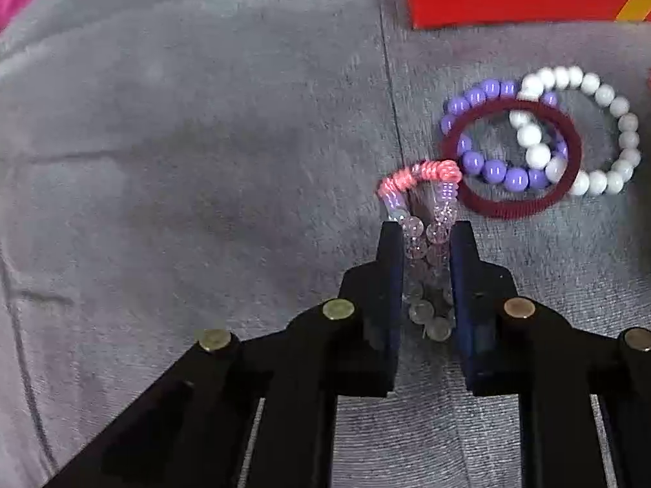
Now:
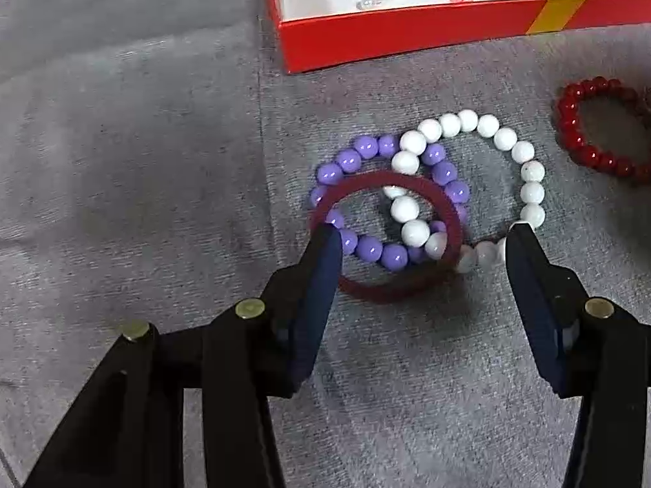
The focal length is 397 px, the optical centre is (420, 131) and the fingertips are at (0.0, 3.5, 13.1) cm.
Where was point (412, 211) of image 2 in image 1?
[536, 137]
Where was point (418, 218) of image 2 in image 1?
[541, 143]
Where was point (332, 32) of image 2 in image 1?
out of view
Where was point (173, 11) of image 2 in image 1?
out of view
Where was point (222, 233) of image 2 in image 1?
[347, 151]
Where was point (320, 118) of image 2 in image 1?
[445, 64]
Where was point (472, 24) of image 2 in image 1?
[572, 4]
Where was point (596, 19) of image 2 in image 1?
out of view
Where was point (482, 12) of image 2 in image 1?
out of view
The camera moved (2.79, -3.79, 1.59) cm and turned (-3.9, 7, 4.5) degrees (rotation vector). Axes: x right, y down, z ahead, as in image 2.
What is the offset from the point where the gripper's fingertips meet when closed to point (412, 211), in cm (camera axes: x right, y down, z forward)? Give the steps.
Match in image 1: (536, 137)
Lens distortion: small
Corrected for the turn = (536, 137) rotated by (3.9, -7, -4.5) degrees = (484, 103)
Disparity in y = 103 - 211 = -108 px
Pixels from centre = 103 - 131 = -28 px
Depth = (focal length * move down - pixels from centre * move ahead) / disparity = (397 * (-3.79) - (-28) * 1.59) / (-108) = (-1504.63 - (-44.52)) / (-108) = -1460.11 / (-108) = 13.5 cm
Right of the camera = (x - centre x) * depth / focal length = (412 - 420) * 13.5 / 397 = -0.3 cm
Down from the camera = (y - centre y) * depth / focal length = (211 - 131) * 13.5 / 397 = 2.7 cm
From the fingertips = (right, down, depth) - fingertips = (-0.3, 2.7, 13.5) - (0.0, 3.5, 13.1) = (-0.3, -0.8, 0.4) cm
If I closed now, would that point be between the fingertips? maybe
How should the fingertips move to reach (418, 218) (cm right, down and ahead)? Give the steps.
Match in image 1: (541, 143)
Lens distortion: small
Corrected for the turn = (541, 143) rotated by (3.9, -7, -4.5) degrees = (489, 109)
Disparity in y = 109 - 218 = -109 px
Pixels from centre = 109 - 131 = -22 px
Depth = (focal length * move down - pixels from centre * move ahead) / disparity = (397 * (-3.79) - (-22) * 1.59) / (-109) = (-1504.63 - (-34.98)) / (-109) = -1469.65 / (-109) = 13.5 cm
Right of the camera = (x - centre x) * depth / focal length = (418 - 420) * 13.5 / 397 = -0.1 cm
Down from the camera = (y - centre y) * depth / focal length = (218 - 131) * 13.5 / 397 = 3.0 cm
From the fingertips = (right, down, depth) - fingertips = (-0.1, 3.0, 13.5) - (0.0, 3.5, 13.1) = (-0.1, -0.5, 0.4) cm
If I closed now, would that point be between the fingertips? yes
